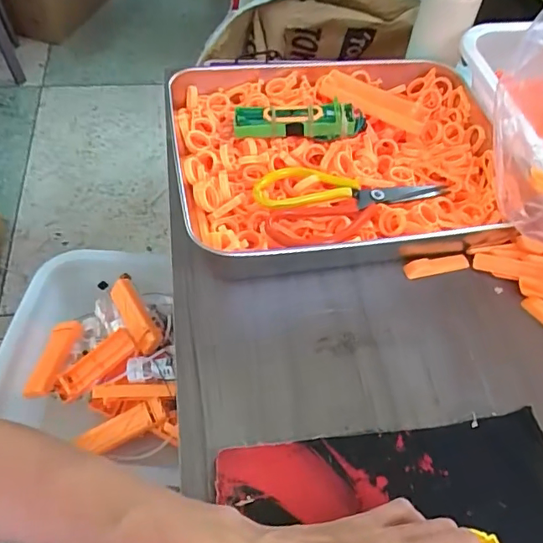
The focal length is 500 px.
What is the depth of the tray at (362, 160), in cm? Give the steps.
Opposite edges: (183, 175), (490, 135)
Physical span ≈ 29.4 cm
Span in pixels = sqrt((490 - 183)^2 + (175 - 135)^2) = 310 px
Depth = focal length * physical span / span in pixels = 500 * 29.4 / 310 = 47.4 cm
